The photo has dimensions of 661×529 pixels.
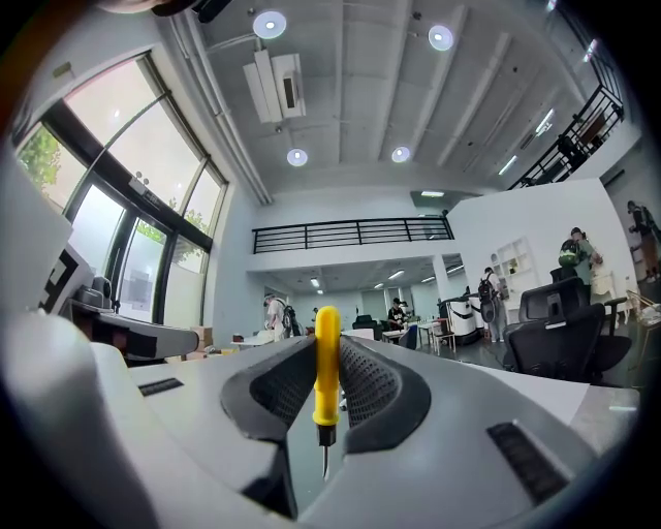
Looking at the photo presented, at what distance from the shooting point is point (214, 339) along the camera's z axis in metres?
2.24

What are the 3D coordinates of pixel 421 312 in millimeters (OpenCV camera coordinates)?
(4203, 2368, 6507)

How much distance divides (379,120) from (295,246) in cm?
436.1

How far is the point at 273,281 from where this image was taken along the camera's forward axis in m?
5.51

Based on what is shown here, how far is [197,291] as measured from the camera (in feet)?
7.89

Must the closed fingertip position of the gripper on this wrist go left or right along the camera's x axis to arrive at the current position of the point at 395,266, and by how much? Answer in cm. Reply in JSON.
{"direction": "right", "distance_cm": 205.8}

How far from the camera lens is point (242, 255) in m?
3.57

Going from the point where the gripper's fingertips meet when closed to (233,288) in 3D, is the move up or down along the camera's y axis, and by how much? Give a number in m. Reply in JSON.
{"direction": "down", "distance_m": 0.548}

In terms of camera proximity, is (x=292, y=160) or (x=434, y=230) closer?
(x=292, y=160)

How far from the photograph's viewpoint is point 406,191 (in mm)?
4594

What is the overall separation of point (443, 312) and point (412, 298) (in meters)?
4.08

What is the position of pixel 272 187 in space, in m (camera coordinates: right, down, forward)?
(-1.947, -2.437, 4.685)

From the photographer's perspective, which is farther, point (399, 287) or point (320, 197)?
point (399, 287)

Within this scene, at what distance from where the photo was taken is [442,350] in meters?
2.49

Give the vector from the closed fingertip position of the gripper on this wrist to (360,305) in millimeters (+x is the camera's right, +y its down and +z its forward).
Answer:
(1439, 2068, 7267)

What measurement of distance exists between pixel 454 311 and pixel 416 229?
251.4cm

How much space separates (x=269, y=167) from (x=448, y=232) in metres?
6.17

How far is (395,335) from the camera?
315.7 centimetres

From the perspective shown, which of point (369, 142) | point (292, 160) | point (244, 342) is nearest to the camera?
point (244, 342)

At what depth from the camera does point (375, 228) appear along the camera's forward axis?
4.25 m

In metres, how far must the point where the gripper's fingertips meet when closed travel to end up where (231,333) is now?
3.69

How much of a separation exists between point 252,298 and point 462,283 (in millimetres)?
7920

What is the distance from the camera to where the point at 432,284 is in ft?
22.50

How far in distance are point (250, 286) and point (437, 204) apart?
7.75 meters

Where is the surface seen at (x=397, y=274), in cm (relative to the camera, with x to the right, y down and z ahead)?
(236.2, 45.5, 537.6)

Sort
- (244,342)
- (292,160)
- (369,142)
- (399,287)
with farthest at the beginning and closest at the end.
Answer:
(399,287)
(369,142)
(292,160)
(244,342)

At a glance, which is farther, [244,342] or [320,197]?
[320,197]
